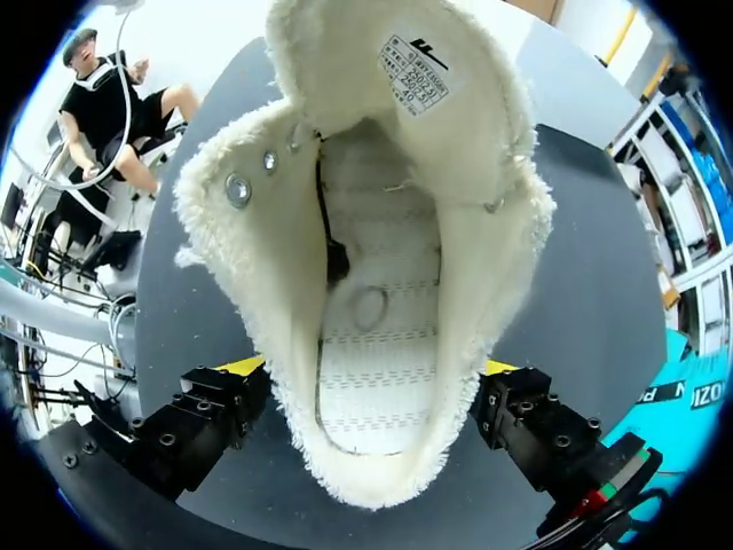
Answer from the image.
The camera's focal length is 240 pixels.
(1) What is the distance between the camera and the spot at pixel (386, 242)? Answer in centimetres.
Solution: Estimated at 14.3 centimetres.
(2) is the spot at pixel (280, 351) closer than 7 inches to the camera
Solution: Yep
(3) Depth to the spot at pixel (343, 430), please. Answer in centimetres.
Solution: It's 10.8 centimetres away.
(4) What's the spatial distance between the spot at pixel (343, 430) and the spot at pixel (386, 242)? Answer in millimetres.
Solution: Around 109 millimetres, point to point.
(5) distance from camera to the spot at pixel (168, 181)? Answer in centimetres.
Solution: The depth is 16.5 centimetres.
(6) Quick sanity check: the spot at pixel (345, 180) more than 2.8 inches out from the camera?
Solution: Yep
